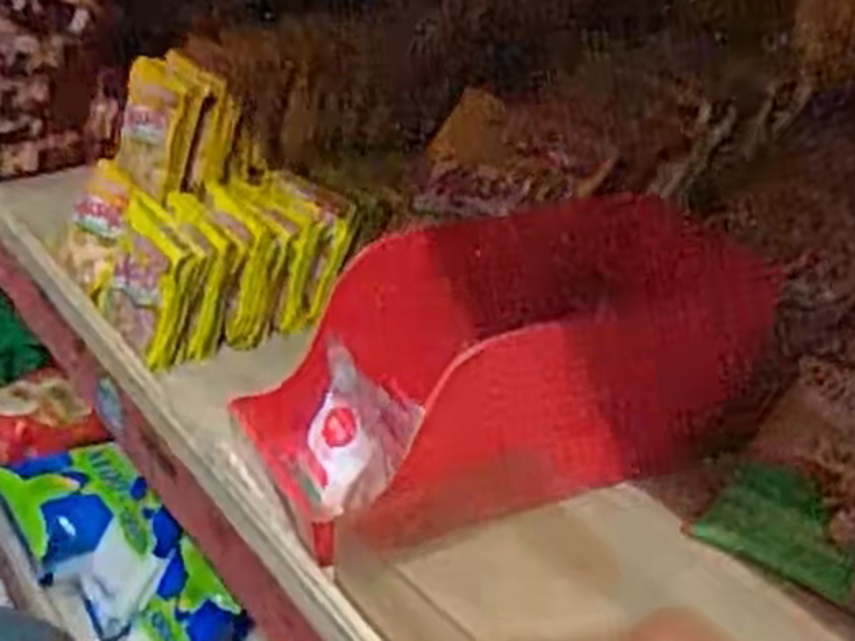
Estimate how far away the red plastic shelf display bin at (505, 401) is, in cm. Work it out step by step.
Edge pixels: (245, 435), (778, 283)
True size: about 28.7 cm
Size in the image = sqrt((778 - 245)^2 + (435 - 283)^2) = 554 px
Focal length: about 1160 px
Depth = focal length * true size / size in the image = 1160 * 28.7 / 554 = 60.1 cm
